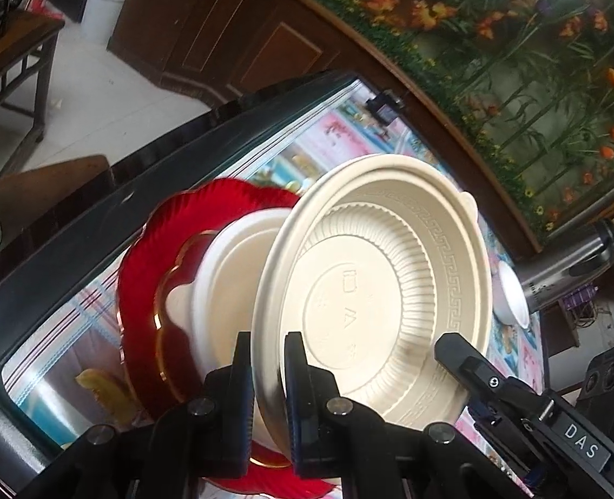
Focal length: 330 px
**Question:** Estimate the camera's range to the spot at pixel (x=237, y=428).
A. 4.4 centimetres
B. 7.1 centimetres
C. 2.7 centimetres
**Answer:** B

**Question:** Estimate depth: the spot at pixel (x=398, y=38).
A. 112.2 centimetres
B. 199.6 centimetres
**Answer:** A

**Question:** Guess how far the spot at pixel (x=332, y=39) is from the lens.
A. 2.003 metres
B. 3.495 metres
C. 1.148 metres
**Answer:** C

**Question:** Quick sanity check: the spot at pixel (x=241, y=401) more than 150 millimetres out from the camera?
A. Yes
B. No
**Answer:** B

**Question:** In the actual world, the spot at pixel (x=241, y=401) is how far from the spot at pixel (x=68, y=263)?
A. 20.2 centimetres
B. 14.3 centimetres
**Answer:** B

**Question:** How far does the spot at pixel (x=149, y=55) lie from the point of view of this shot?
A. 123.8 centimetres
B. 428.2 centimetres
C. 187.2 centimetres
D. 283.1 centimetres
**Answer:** A

